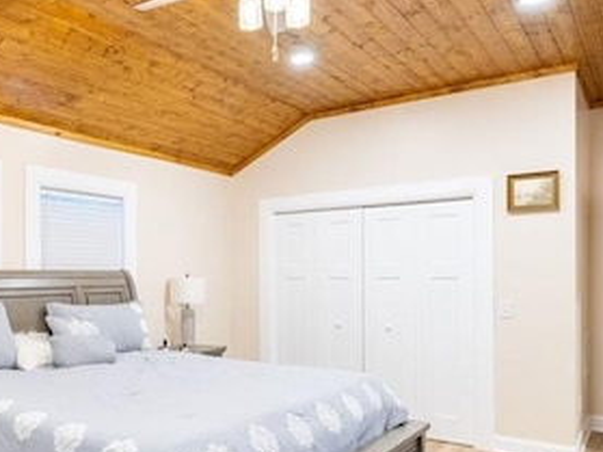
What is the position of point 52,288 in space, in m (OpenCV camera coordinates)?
(-1.78, 0.44, 3.95)

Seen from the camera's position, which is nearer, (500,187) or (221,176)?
(500,187)

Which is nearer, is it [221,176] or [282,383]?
[282,383]

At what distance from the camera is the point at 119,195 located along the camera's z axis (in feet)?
15.8

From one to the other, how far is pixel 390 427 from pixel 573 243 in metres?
2.25

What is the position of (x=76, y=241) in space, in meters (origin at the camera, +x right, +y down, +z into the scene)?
(-1.79, 0.11, 4.43)

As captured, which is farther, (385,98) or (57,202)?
(385,98)

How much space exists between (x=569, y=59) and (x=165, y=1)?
10.5ft

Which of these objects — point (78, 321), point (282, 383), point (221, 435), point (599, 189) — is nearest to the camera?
point (221, 435)

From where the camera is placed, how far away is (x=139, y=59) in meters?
4.00

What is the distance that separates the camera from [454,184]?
201 inches

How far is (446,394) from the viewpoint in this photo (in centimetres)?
503

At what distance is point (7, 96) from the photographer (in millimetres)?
3727

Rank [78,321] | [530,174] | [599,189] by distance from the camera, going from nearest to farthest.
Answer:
[78,321], [530,174], [599,189]

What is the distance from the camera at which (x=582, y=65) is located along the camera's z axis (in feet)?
16.0

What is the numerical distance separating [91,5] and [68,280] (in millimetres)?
1906

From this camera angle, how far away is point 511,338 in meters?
4.83

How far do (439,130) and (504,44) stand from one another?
3.22 ft

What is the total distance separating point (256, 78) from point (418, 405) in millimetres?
2968

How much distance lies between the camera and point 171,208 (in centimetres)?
539

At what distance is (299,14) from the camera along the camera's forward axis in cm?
231

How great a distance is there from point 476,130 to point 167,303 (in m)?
2.90

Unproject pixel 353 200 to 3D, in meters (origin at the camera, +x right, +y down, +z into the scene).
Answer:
(0.40, -0.21, 5.50)
